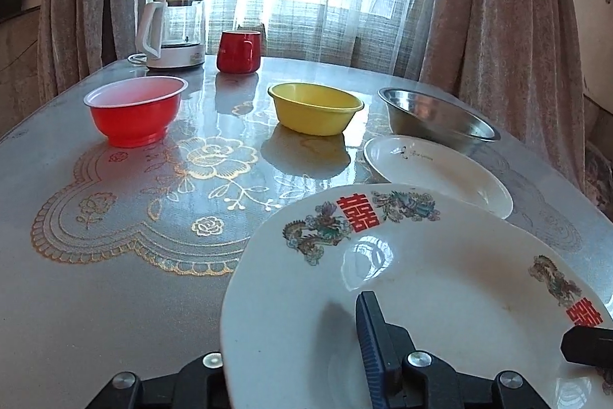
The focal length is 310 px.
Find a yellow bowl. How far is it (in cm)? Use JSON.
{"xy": [309, 108], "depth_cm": 31.0}
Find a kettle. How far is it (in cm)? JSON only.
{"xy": [169, 36], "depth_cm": 52.1}
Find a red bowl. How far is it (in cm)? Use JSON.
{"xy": [133, 111], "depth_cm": 22.9}
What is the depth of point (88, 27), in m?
0.633
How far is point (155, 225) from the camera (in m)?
0.189
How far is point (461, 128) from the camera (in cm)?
41.0
